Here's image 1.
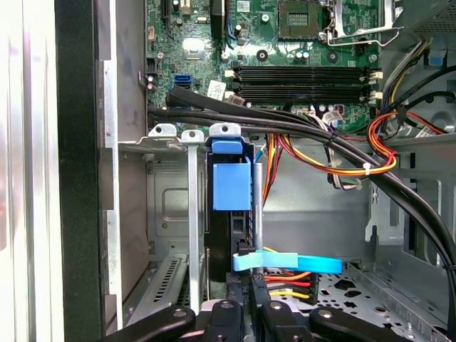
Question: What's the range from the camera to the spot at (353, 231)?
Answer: 32.1 centimetres

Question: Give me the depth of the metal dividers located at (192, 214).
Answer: 15.7 centimetres

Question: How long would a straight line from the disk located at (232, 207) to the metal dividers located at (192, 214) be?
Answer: 2.2 centimetres

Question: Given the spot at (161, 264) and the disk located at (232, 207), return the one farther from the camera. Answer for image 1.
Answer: The spot at (161, 264)

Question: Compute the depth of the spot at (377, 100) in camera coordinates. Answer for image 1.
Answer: 29.9 centimetres

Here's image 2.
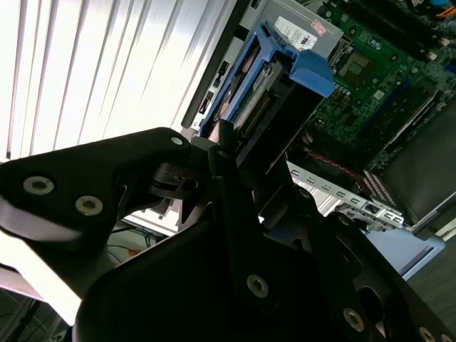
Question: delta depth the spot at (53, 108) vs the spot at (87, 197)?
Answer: 41.3 centimetres

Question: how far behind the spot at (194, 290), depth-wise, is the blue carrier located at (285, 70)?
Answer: 5.9 centimetres

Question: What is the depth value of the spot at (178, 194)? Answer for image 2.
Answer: 10.9 centimetres

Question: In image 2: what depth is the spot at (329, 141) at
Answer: 40.2 centimetres

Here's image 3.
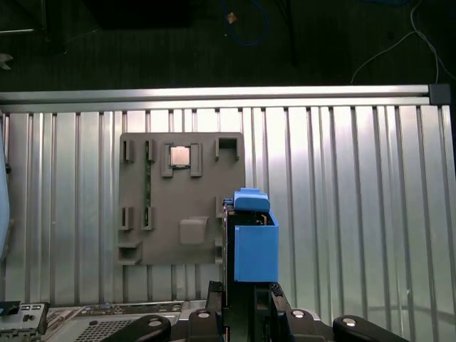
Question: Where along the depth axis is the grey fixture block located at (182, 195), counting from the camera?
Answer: 46.2 centimetres

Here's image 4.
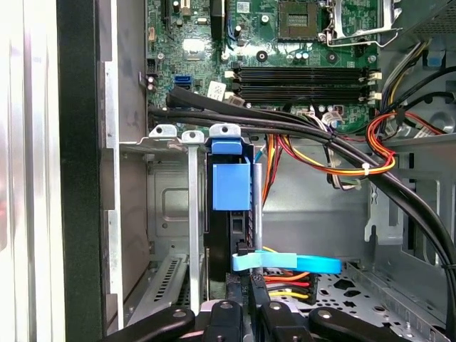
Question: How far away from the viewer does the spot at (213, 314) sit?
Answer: 10.6 centimetres

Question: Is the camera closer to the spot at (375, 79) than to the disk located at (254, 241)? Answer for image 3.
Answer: No

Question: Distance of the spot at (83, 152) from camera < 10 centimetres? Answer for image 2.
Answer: Yes

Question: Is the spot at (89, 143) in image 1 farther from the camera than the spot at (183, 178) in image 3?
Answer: No

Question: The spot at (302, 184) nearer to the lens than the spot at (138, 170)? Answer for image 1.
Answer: No

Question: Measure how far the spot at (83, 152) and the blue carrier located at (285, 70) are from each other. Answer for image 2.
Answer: 8.8 centimetres

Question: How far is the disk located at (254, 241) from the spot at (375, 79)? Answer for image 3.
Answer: 148.5 centimetres

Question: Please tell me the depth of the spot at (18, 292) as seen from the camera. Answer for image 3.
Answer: 44.4 centimetres

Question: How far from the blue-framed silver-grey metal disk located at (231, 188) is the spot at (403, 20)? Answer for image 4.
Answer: 25.4 centimetres

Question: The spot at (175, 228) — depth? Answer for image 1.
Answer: 31.1 centimetres

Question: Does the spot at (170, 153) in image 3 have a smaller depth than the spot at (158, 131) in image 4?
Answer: No

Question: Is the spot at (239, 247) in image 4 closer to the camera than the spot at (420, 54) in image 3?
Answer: Yes

